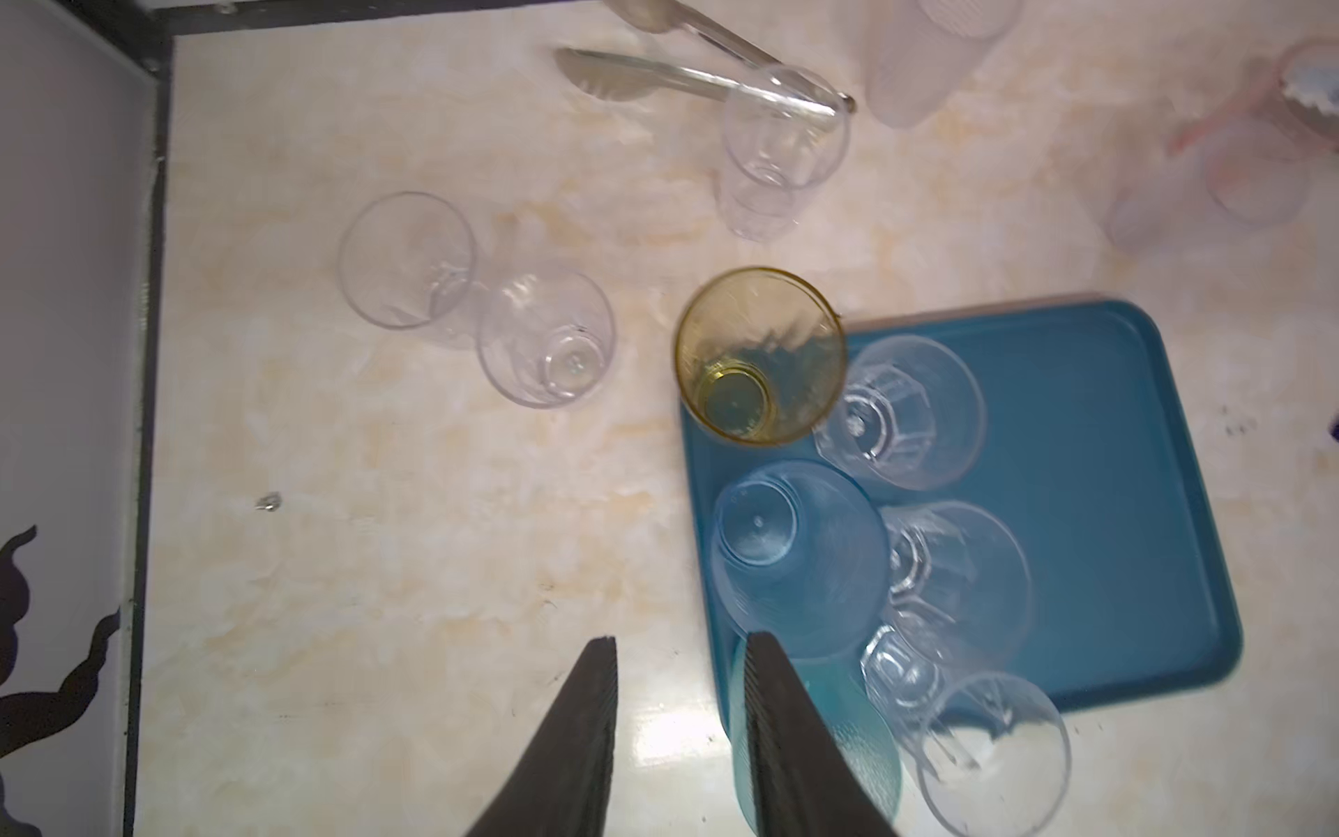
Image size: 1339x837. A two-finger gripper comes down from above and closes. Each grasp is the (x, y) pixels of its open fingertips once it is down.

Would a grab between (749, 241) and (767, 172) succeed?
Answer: Yes

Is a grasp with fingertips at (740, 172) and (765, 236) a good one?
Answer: No

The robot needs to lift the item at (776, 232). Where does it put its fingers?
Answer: [[708, 144], [803, 230]]

